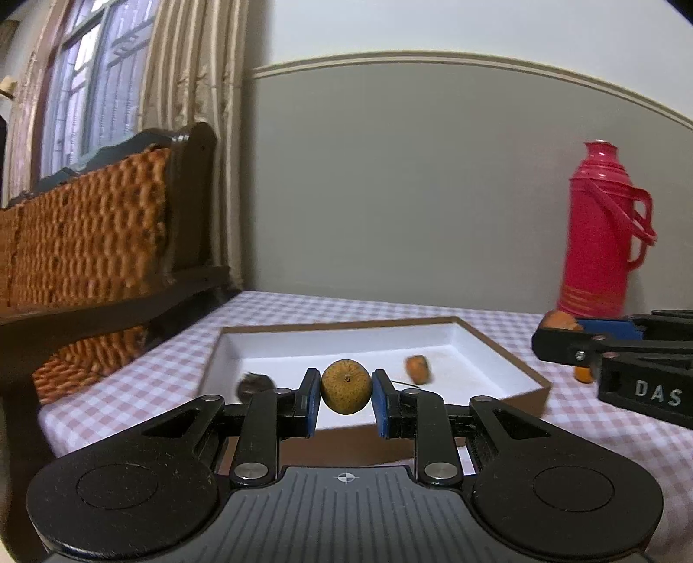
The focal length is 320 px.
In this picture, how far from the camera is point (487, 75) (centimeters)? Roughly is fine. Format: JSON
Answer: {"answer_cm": 53}
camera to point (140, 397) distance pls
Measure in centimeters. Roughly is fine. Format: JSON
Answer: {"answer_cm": 30}
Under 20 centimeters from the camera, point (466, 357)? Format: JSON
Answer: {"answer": false}
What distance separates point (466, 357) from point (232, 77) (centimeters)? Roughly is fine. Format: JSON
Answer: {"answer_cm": 76}
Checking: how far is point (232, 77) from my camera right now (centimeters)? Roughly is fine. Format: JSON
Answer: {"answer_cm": 60}
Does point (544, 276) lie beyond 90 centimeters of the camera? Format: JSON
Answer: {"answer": false}
